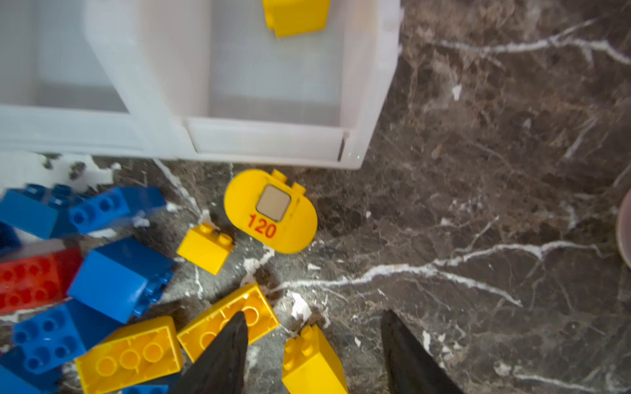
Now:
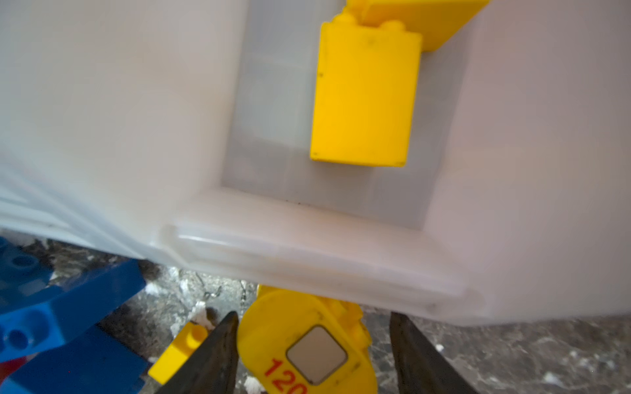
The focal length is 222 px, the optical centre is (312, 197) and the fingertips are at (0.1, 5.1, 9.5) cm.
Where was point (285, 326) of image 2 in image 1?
[250, 192]
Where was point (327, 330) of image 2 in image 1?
[274, 186]
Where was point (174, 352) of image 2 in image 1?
[194, 234]
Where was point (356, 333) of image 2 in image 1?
[295, 186]
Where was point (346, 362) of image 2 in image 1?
[291, 200]
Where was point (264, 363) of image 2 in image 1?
[246, 219]
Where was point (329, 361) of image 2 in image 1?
[281, 204]
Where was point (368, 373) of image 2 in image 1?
[306, 202]
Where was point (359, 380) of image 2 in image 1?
[303, 209]
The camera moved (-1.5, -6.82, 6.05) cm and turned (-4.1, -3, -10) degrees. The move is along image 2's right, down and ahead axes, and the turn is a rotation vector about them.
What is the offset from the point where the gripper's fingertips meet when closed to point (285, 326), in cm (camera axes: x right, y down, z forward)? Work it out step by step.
In image 1: (250, 192)
Lens distortion: small
With the camera's turn undone = (250, 192) rotated by (4.1, 3, 10) degrees = (265, 167)
Disparity in y = 167 − 326 = -159 px
Pixels from centre = 167 − 197 = -30 px
Depth = (focal length × move down − pixels from centre × move ahead) / disparity = (222 × (-6.82) − (-30) × 6.05) / (-159) = (-1514.04 − (-181.5)) / (-159) = -1332.54 / (-159) = 8.4 cm
Right of the camera ≈ -1.0 cm
Down from the camera ≈ 4.5 cm
From the fingertips = (right, down, depth) − fingertips = (-1.0, 4.5, 8.4) − (0.1, 5.1, 9.5) = (-1.1, -0.6, -1.1) cm
Between the fingers? yes
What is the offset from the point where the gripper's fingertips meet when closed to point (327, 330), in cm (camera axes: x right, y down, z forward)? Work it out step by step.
In image 1: (274, 186)
Lens distortion: small
With the camera's turn undone = (274, 186) rotated by (4.1, 3, 10) degrees = (289, 165)
Disparity in y = 165 − 330 = -165 px
Pixels from centre = 165 − 197 = -32 px
Depth = (focal length × move down − pixels from centre × move ahead) / disparity = (222 × (-6.82) − (-32) × 6.05) / (-165) = (-1514.04 − (-193.6)) / (-165) = -1320.44 / (-165) = 8.0 cm
Right of the camera ≈ 0.5 cm
Down from the camera ≈ 4.5 cm
From the fingertips = (right, down, depth) − fingertips = (0.5, 4.5, 8.0) − (0.1, 5.1, 9.5) = (0.4, -0.6, -1.5) cm
Between the fingers? maybe
